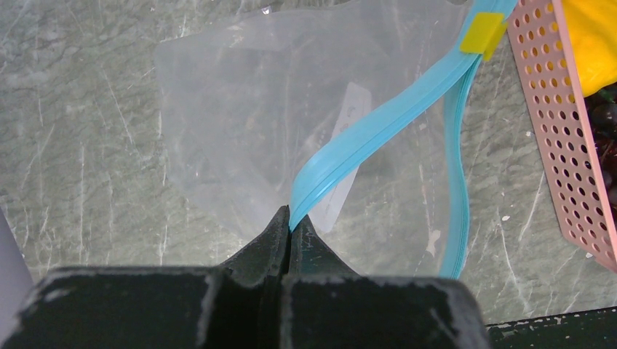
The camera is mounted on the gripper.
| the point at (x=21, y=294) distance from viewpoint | 0.40 meters |
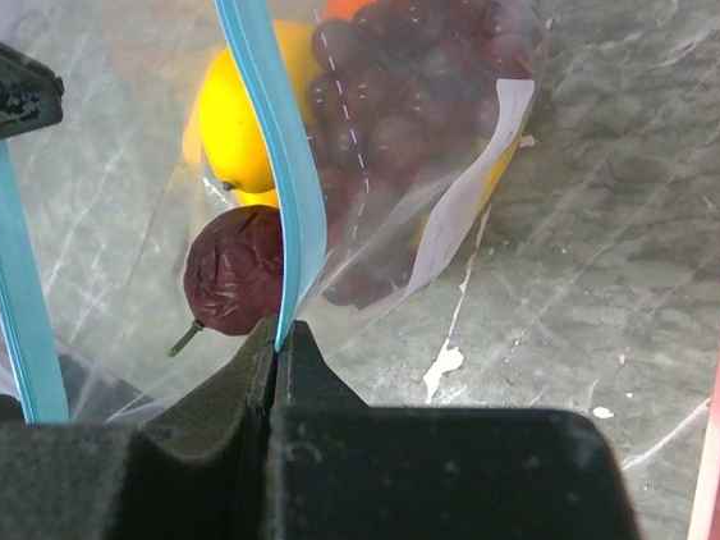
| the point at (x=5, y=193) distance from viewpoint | 0.16 meters |
